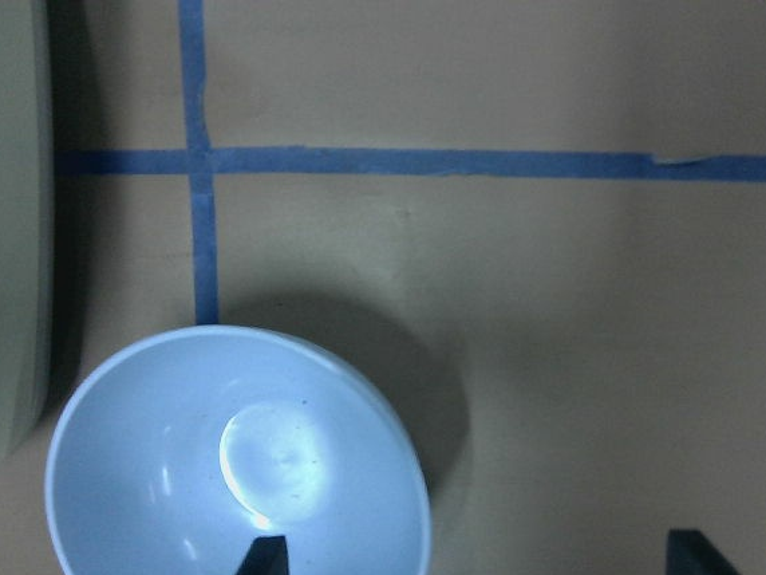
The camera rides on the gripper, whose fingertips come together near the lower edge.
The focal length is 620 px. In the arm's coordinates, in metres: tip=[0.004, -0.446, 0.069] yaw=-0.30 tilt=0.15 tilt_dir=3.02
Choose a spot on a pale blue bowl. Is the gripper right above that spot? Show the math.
Pale blue bowl: pixel (212, 438)
Going straight down, the gripper lands at: (489, 442)
Error right in the picture: about -0.107 m
Error up in the picture: about 0.003 m
Picture right, in the arm's axes = (cos(yaw), sin(yaw)) = (cos(-0.30), sin(-0.30)) = (0.955, -0.296)
Picture up, in the arm's axes = (-sin(yaw), cos(yaw)) = (0.296, 0.955)
Move = error right * picture right + error up * picture up = -0.107 * (0.955, -0.296) + 0.003 * (0.296, 0.955) = (-0.101, 0.035) m
Target = tip + move = (0.004, -0.446) + (-0.101, 0.035) = (-0.097, -0.411) m
Distance to move = sqrt((-0.101)^2 + 0.035^2) = 0.107 m
Lined up (within 0.02 m)? 0.107 >= 0.02, so no
